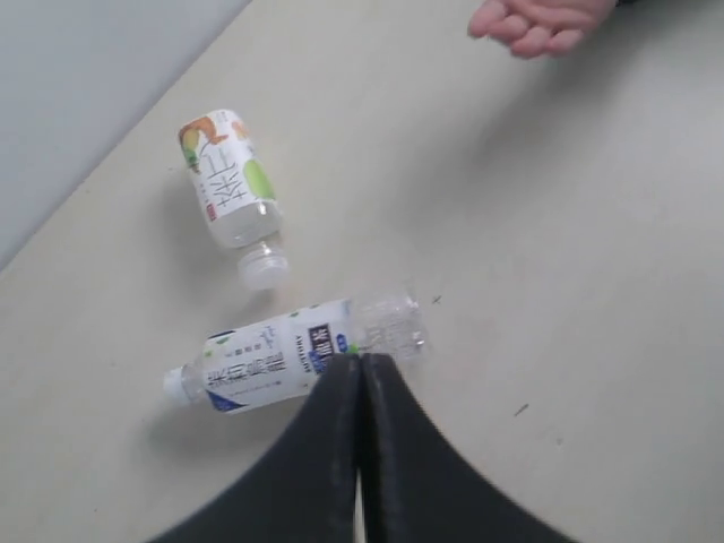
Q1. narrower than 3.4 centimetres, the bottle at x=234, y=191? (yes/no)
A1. No

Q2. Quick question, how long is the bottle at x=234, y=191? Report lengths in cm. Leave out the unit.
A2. 17.0

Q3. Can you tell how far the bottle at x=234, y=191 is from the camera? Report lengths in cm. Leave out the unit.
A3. 47.1

